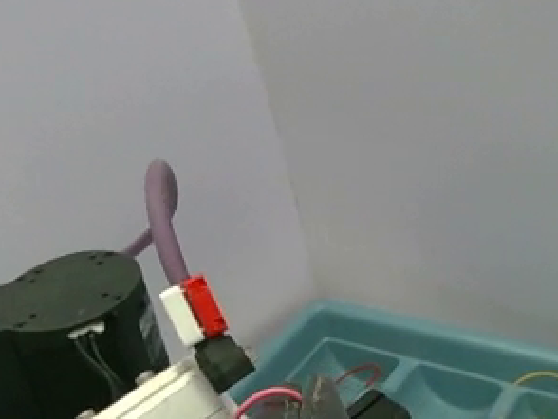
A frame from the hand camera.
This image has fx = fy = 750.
Pick the farther one: point (325, 418) or point (234, 114).
point (234, 114)

How far away does point (483, 220) sit from the point where this was shot?
74.3 cm

Is distance camera to point (291, 114) smaller than 60 cm? Return a boolean.
false

Work out how far point (241, 80) is from the camera's viewpoint.
86.9 cm

From where this photo was taken, how far away is point (105, 217)?
80.0 cm

What's the z-distance of point (241, 179) from the camera?
90.2 cm

How far is point (325, 418) to point (241, 80)?
77.6 cm

